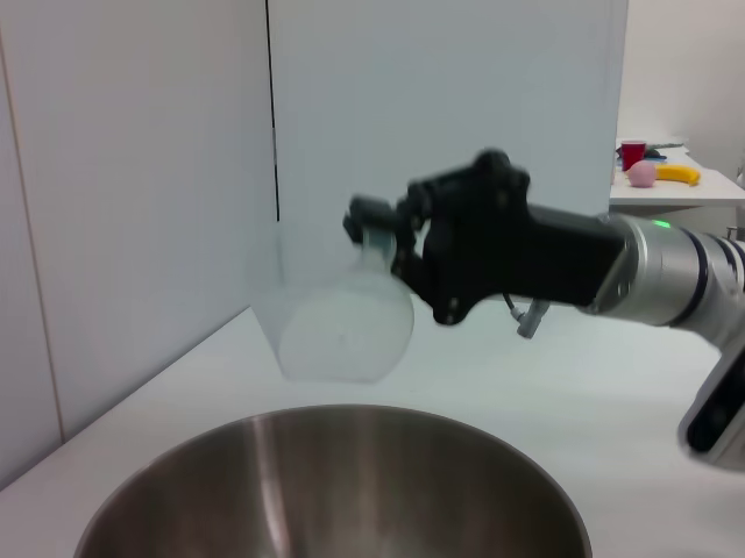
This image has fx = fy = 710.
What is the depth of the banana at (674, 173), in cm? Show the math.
True span ≈ 10.2 cm
Endpoints: (656, 170), (699, 177)
Apparent span = √((699 − 656)² + (177 − 170)²) = 44 px
Distance = focal length × true span ÷ apparent span = 710 × 10.2 ÷ 44 = 164.6 cm
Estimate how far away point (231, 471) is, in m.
0.379
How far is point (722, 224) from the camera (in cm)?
233.9
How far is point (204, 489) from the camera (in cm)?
36.9
